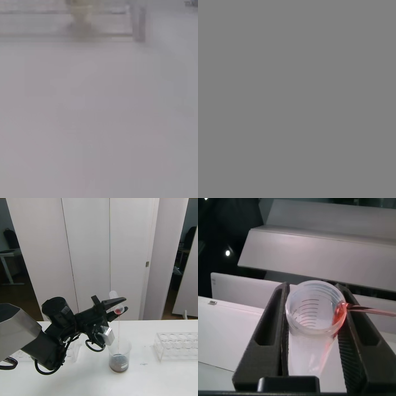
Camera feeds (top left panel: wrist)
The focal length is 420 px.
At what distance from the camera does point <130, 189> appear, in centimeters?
28.0 cm

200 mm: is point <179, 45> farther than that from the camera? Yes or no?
yes

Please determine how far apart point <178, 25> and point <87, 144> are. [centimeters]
19.3 cm

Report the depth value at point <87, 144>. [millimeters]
308 mm

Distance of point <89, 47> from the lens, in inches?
15.9 in

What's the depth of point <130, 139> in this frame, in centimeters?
31.4 cm

